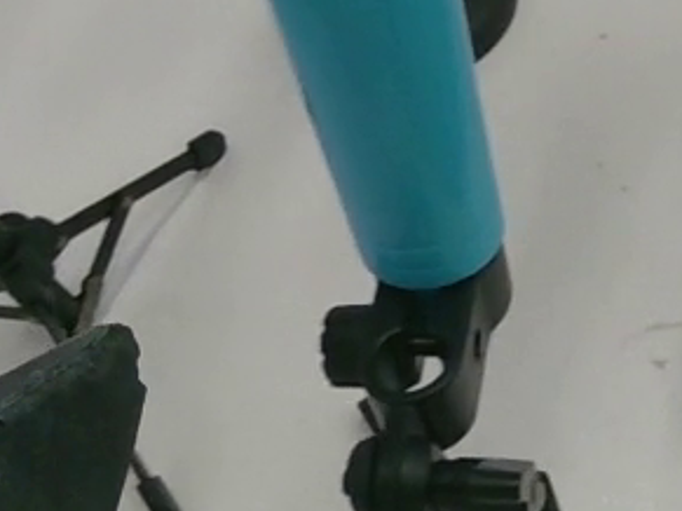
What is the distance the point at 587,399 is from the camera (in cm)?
38.3

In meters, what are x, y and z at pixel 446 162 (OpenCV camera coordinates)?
(0.020, -0.017, 0.188)

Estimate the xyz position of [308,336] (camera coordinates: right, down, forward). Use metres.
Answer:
(-0.013, 0.034, 0.439)

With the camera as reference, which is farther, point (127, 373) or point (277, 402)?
point (277, 402)

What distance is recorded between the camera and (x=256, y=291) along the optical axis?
46.2 cm

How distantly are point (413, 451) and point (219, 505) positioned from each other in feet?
0.78

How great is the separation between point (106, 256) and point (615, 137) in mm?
233

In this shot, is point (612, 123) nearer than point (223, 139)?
Yes

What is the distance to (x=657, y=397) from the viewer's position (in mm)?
374

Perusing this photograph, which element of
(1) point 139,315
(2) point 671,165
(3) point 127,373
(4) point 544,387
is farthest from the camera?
(1) point 139,315

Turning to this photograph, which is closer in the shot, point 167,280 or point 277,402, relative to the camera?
point 277,402

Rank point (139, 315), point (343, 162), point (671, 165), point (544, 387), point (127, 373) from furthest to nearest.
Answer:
1. point (139, 315)
2. point (671, 165)
3. point (544, 387)
4. point (343, 162)
5. point (127, 373)

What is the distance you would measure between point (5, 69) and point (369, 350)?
1.533 ft

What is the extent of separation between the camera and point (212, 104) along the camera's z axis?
1.762 ft

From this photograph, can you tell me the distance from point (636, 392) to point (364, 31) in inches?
9.97

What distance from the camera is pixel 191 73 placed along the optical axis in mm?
554

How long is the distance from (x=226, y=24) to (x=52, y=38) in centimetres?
11.2

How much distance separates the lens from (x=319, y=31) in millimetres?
168

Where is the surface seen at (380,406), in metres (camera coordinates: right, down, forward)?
(0.008, 0.029, 0.196)

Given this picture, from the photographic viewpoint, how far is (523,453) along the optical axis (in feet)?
1.25

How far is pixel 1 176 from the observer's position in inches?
21.93

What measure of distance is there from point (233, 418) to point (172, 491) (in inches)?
1.46

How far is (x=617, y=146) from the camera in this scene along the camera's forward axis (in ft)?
1.45
